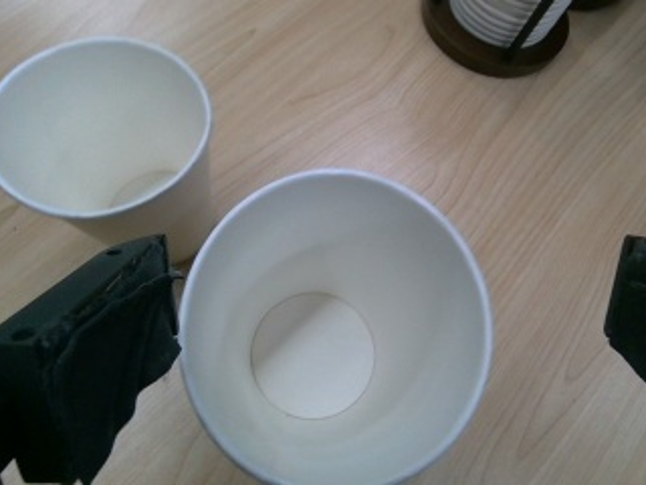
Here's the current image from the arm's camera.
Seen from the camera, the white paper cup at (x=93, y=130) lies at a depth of 19.7 cm.
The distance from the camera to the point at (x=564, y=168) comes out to 27.6 cm.
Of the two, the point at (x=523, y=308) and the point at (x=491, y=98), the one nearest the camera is the point at (x=523, y=308).
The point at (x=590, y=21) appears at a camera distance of 32.5 cm.
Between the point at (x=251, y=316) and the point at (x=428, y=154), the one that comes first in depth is the point at (x=251, y=316).
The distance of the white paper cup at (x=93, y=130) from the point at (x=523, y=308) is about 23.5 cm.
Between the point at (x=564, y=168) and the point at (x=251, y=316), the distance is 21.8 cm.
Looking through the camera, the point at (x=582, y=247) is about 25.7 cm away.
